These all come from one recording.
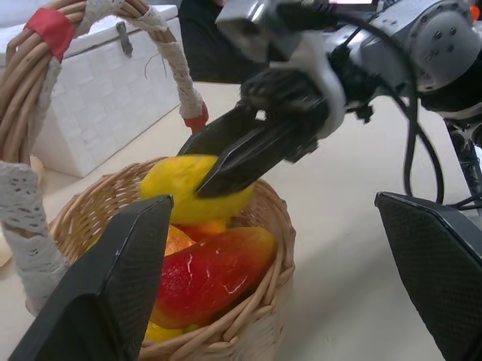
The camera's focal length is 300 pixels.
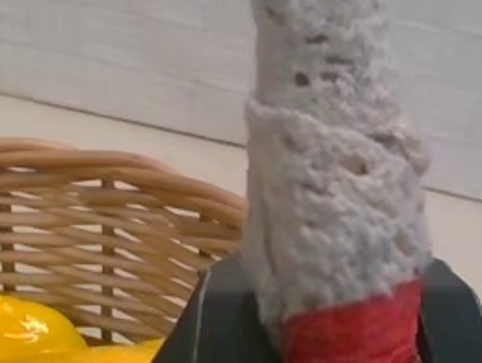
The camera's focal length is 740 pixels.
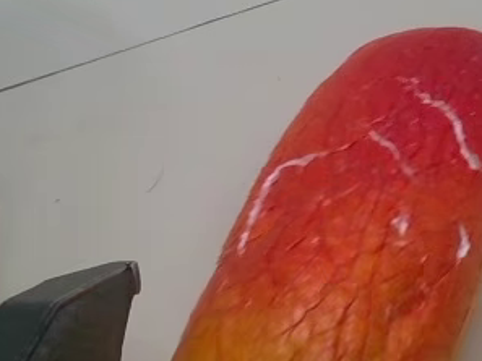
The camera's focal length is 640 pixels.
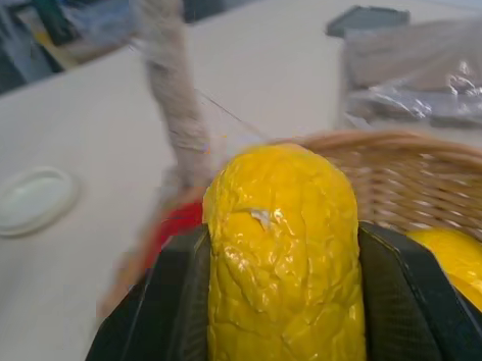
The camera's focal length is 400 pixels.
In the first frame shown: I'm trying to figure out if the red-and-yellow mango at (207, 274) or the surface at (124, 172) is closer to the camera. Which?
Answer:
The red-and-yellow mango at (207, 274).
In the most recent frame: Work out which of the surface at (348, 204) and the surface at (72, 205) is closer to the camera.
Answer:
The surface at (348, 204).
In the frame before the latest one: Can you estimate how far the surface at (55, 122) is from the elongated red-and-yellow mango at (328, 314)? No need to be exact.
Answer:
165 millimeters.
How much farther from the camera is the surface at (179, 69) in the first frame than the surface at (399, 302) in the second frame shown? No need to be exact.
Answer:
153 millimeters.
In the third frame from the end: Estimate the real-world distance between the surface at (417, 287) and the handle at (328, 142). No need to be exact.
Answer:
15 millimeters.
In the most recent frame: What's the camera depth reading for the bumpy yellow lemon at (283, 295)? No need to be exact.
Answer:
76 millimeters.
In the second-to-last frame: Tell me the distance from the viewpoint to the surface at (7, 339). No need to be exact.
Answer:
70 millimeters.
